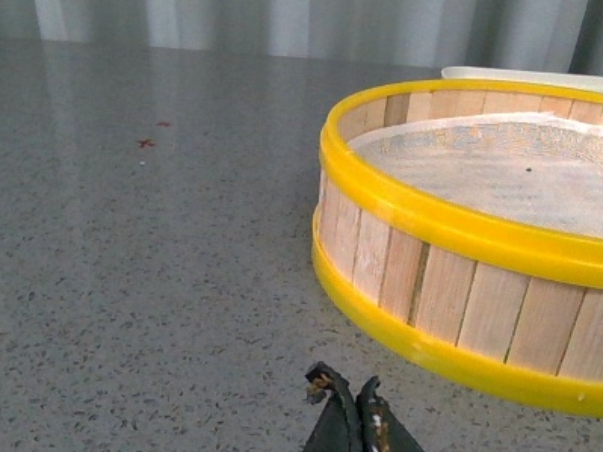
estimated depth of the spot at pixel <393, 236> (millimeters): 222
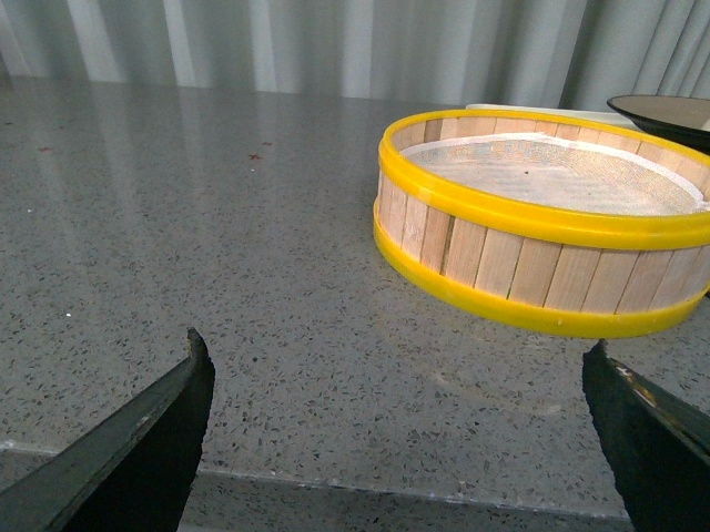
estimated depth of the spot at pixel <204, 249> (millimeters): 285
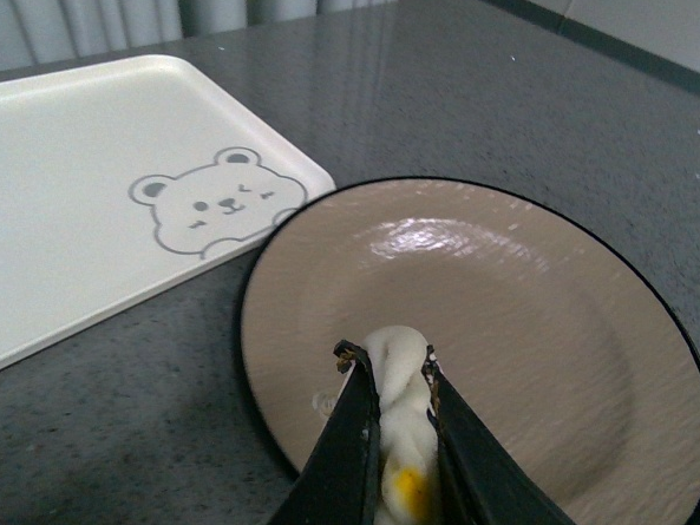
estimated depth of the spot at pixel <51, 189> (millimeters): 321
